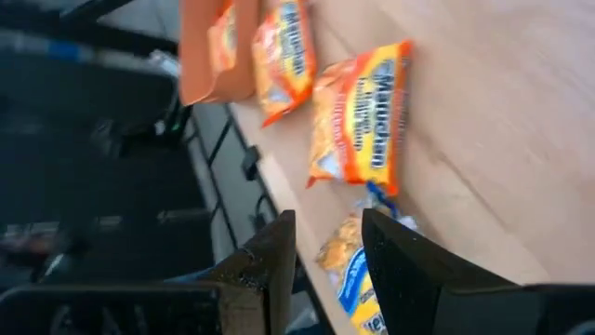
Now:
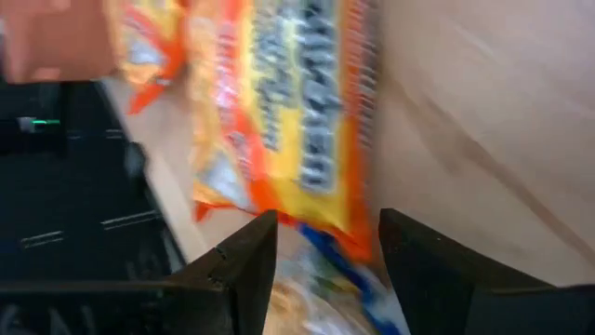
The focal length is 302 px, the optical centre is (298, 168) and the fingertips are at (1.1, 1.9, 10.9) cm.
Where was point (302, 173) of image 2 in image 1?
[371, 161]
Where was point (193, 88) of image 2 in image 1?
[317, 121]
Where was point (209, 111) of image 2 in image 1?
[326, 132]
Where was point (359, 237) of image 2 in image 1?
[394, 186]
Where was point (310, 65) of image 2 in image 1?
[379, 118]
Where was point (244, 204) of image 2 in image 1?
[339, 176]
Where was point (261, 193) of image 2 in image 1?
[349, 170]
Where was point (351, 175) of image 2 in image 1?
[392, 162]
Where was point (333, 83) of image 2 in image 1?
[387, 126]
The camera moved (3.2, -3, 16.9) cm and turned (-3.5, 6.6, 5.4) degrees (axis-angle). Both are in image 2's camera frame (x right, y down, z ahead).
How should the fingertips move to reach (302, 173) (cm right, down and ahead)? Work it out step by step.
Match in image 1: (371, 161)
Lens distortion: small
Without the rotation = (371, 161) rotated by (3.5, -6.6, -5.4) degrees = (333, 138)
Shift in y = 138 - 173 = -35 px
Pixels from centre = 138 - 168 = -30 px
Depth = (focal length * move down - pixels from centre * move ahead) / shift = (302 * (-3) - (-30) * 16.9) / (-35) = (-906 - (-507)) / (-35) = -399 / (-35) = 11.4 cm
Right of the camera = (x - centre x) * depth / focal length = (302 - 298) * 11.4 / 302 = 0.2 cm
Down from the camera = (y - centre y) * depth / focal length = (173 - 168) * 11.4 / 302 = 0.2 cm
Offset = (right, down, depth) - fingertips = (0.2, 0.2, 11.4) - (1.1, 1.9, 10.9) = (-0.9, -1.7, 0.5) cm
Is that point where the fingertips would close? maybe
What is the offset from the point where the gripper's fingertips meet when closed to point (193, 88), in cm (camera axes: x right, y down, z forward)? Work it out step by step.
Match in image 1: (317, 121)
Lens distortion: small
Without the rotation = (317, 121) rotated by (3.5, -6.6, -5.4) degrees = (277, 102)
Shift in x = 277 - 193 = 84 px
Pixels from centre = 277 - 298 = -21 px
Depth = (focal length * move right - pixels from centre * move ahead) / shift = (302 * 3.2 - (-21) * 16.9) / 84 = (966.4 - (-354.9)) / 84 = 1321.3 / 84 = 15.7 cm
Right of the camera = (x - centre x) * depth / focal length = (193 - 298) * 15.7 / 302 = -5.5 cm
Down from the camera = (y - centre y) * depth / focal length = (88 - 168) * 15.7 / 302 = -4.2 cm
Offset = (right, down, depth) - fingertips = (-5.5, -4.2, 15.7) - (1.1, 1.9, 10.9) = (-6.6, -6.1, 4.8) cm
Is that point where the fingertips would close? no
